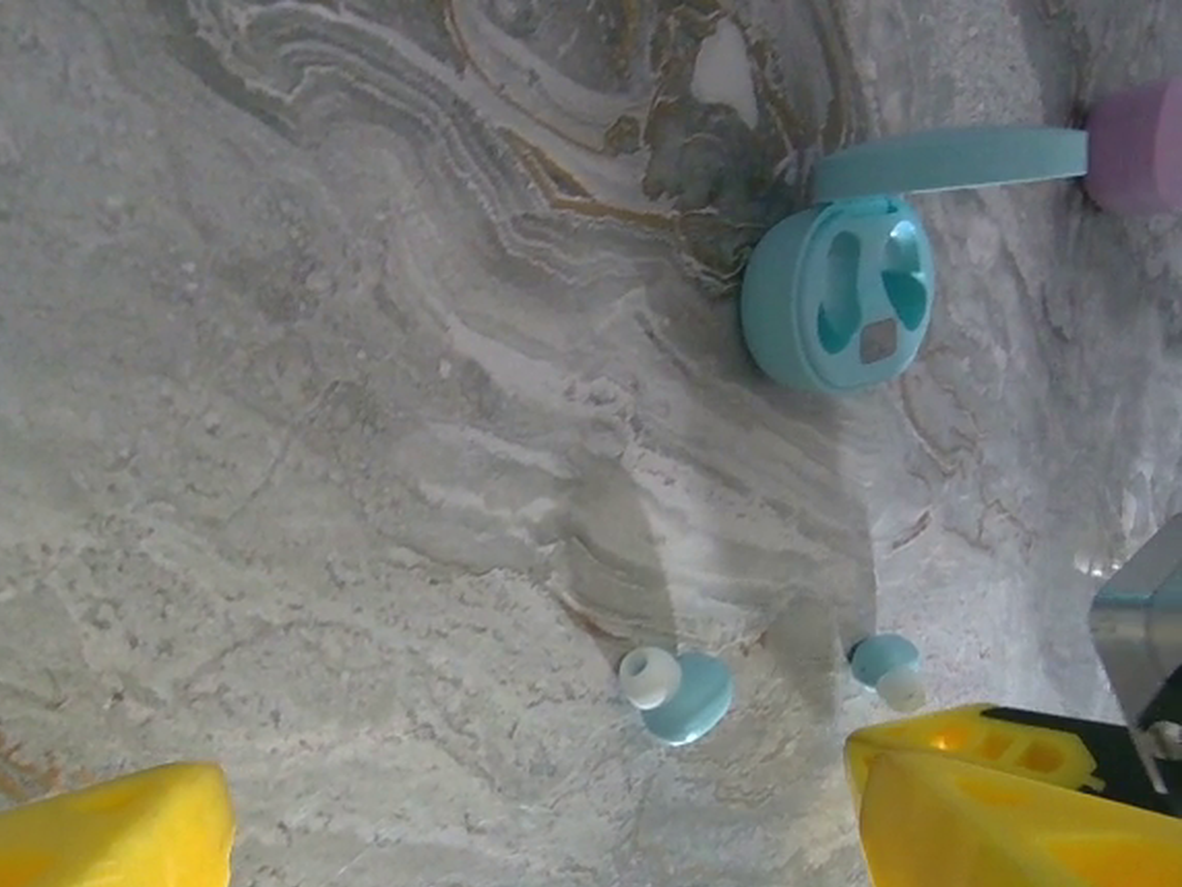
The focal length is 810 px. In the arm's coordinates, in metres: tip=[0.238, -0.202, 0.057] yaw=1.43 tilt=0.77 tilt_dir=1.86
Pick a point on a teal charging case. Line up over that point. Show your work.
Teal charging case: pixel (835, 296)
Spot straight below the gripper: (351, 687)
Error right in the picture ≈ 0.105 m
Error up in the picture ≈ 0.064 m
Picture right, in the arm's axes = (cos(yaw), sin(yaw)) = (cos(1.43), sin(1.43)) = (0.140, 0.990)
Picture up, in the arm's axes = (-sin(yaw), cos(yaw)) = (-0.990, 0.140)
Move = error right × picture right + error up × picture up = 0.105 × (0.140, 0.990) + 0.064 × (-0.990, 0.140) = (-0.049, 0.113) m
New position = tip + move = (0.238, -0.202) + (-0.049, 0.113) = (0.189, -0.089) m
Length of the move = √((-0.049)² + 0.113²) = 0.123 m
Lined up to begin with (within 0.02 m)? 0.123 ≥ 0.02, so no
